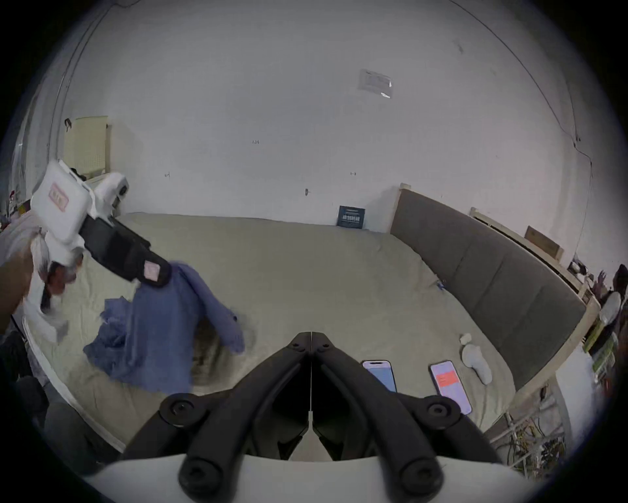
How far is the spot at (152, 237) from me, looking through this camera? 27.5in
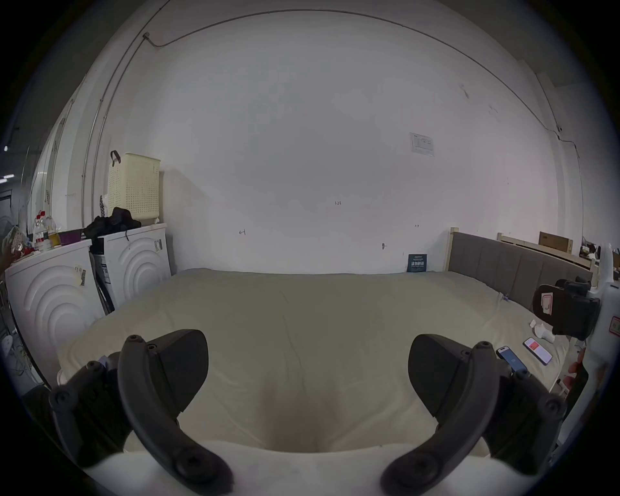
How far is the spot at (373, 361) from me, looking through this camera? 17.2in
